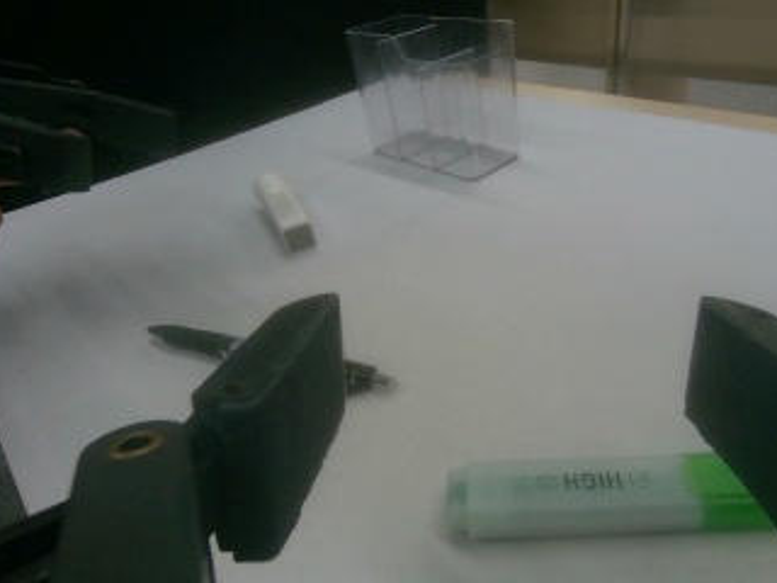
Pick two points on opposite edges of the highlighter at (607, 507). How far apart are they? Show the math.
True span ~ 2.3 cm
Edges: (606, 459), (609, 534)
Span in pixels = sqrt((609 - 606)**2 + (534 - 459)**2) = 75 px
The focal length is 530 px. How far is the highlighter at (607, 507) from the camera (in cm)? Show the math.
Distance from the camera = focal length * true span / span in pixels = 530 * 2.3 / 75 = 16.3 cm
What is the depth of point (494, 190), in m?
0.388
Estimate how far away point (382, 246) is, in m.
0.341
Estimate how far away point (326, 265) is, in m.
0.328
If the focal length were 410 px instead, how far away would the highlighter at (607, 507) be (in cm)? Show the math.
Distance from the camera = focal length * true span / span in pixels = 410 * 2.3 / 75 = 12.6 cm
